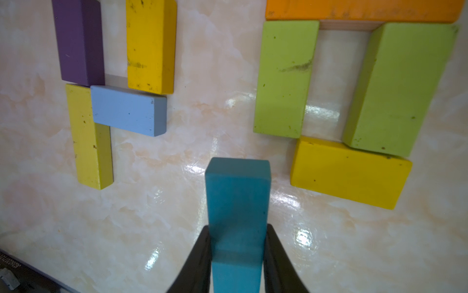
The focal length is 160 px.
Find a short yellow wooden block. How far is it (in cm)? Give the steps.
Pixel: (349, 172)
Endpoints: (343, 198), (355, 149)
Size in the image = sqrt((355 - 343)^2 + (198 - 149)^2) = 50 px
Physical size ≈ 3.0 cm
Depth = focal length * physical size / size in the image = 160 * 3.0 / 50 = 9.6 cm
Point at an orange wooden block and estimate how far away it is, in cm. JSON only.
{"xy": [355, 10], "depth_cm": 8.4}
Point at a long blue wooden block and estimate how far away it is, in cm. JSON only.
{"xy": [238, 203], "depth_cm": 7.5}
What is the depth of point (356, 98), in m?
0.10
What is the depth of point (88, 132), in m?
0.15
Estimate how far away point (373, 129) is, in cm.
9.3
